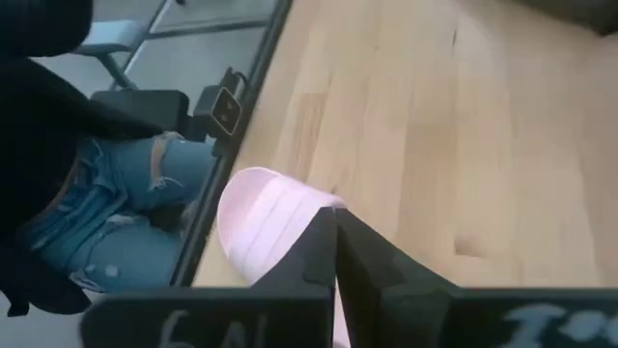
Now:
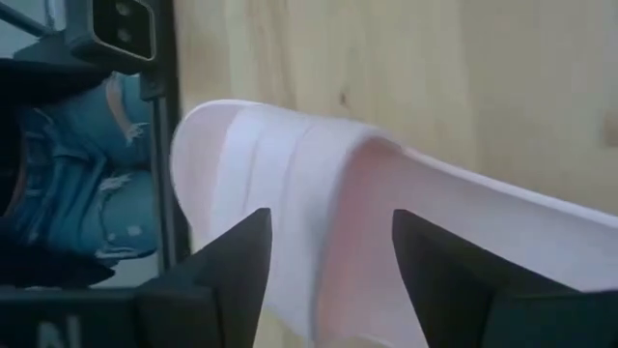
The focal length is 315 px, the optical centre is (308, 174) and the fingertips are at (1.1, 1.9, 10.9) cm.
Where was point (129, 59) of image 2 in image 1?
[221, 130]
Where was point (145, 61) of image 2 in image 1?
[228, 134]
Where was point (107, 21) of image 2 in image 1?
[219, 110]
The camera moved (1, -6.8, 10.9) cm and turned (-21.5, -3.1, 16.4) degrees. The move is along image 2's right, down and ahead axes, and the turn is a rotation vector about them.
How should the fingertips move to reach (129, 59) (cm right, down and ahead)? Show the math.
Match in image 1: (221, 130)
Lens distortion: small
With the camera's turn undone = (221, 130) rotated by (21.5, 3.1, -16.4) degrees = (202, 28)
Parallax in x = 202 - 129 = 73 px
Pixels from centre = 202 - 308 = -106 px
Depth = (focal length * move right - pixels from centre * move ahead) / parallax = (315 * 1 - (-106) * 10.9) / 73 = (315 - (-1155.4)) / 73 = 1470.4 / 73 = 20.1 cm
Right of the camera = (x - centre x) * depth / focal length = (129 - 308) * 20.1 / 315 = -11.4 cm
Down from the camera = (y - centre y) * depth / focal length = (59 - 174) * 20.1 / 315 = -7.3 cm
From the fingertips = (right, down, depth) - fingertips = (-11.4, -7.3, 20.1) - (1.1, 1.9, 10.9) = (-12.5, -9.2, 9.2) cm
Between the fingers? no
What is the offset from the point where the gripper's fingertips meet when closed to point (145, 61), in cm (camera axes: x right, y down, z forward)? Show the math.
Match in image 1: (228, 134)
Lens distortion: small
With the camera's turn undone = (228, 134) rotated by (21.5, 3.1, -16.4) degrees = (211, 31)
Parallax in x = 211 - 145 = 66 px
Pixels from centre = 211 - 308 = -97 px
Depth = (focal length * move right - pixels from centre * move ahead) / parallax = (315 * 1 - (-97) * 10.9) / 66 = (315 - (-1057.3)) / 66 = 1372.3 / 66 = 20.8 cm
Right of the camera = (x - centre x) * depth / focal length = (145 - 308) * 20.8 / 315 = -10.8 cm
Down from the camera = (y - centre y) * depth / focal length = (61 - 174) * 20.8 / 315 = -7.5 cm
From the fingertips = (right, down, depth) - fingertips = (-10.8, -7.5, 20.8) - (1.1, 1.9, 10.9) = (-11.9, -9.4, 9.9) cm
Between the fingers? no
